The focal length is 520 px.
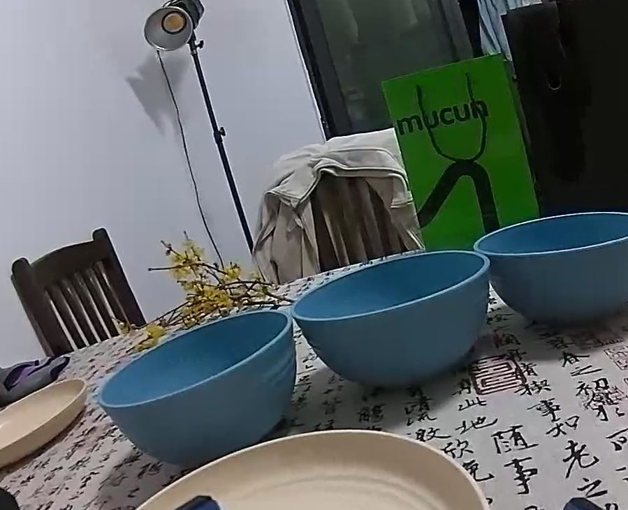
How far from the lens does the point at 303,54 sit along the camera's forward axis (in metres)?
2.169

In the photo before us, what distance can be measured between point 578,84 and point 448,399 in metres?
0.489

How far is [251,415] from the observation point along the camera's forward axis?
1.036 ft

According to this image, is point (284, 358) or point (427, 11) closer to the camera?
point (284, 358)

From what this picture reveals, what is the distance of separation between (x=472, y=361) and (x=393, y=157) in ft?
3.614

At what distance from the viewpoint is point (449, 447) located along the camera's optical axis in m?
0.274

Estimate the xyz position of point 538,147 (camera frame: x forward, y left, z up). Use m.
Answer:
(0.652, -0.295, 0.158)

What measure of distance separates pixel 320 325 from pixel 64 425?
0.364 m

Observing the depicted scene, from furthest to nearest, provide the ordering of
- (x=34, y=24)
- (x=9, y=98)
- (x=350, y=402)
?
(x=34, y=24), (x=9, y=98), (x=350, y=402)

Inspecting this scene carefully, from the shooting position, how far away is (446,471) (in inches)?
8.36

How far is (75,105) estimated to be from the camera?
154.4cm

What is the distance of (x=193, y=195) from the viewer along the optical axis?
224.0cm

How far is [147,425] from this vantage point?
30.0 cm

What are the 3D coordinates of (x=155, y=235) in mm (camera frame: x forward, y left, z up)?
(1851, 579, 90)

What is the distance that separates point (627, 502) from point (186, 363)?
0.349 m

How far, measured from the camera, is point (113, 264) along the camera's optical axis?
148.3 cm

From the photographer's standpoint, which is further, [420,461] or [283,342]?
[283,342]

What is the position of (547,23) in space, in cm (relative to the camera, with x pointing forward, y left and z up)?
(58.9, -28.4, 32.3)

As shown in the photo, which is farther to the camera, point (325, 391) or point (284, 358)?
point (325, 391)

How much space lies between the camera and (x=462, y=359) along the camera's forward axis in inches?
15.12

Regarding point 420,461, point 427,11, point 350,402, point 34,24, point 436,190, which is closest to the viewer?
point 420,461

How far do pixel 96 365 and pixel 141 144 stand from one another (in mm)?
1319

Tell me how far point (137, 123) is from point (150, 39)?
336 mm
